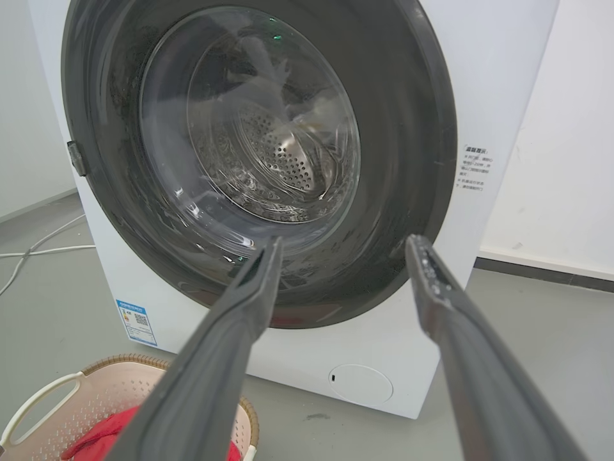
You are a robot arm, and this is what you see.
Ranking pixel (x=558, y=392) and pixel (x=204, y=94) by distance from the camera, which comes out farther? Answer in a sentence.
Between pixel (x=558, y=392) and pixel (x=204, y=94), the object deeper in the scene is pixel (x=558, y=392).
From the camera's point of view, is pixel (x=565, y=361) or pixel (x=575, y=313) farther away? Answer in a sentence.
Depth comparison of pixel (x=575, y=313) and pixel (x=565, y=361): the farther is pixel (x=575, y=313).
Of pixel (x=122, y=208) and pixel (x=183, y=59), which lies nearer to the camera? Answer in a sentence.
In this photo, of pixel (x=122, y=208) and pixel (x=183, y=59), the one closer to the camera is pixel (x=183, y=59).
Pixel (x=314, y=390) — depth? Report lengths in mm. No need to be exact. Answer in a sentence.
The range from the camera to pixel (x=314, y=390) is 608 millimeters.
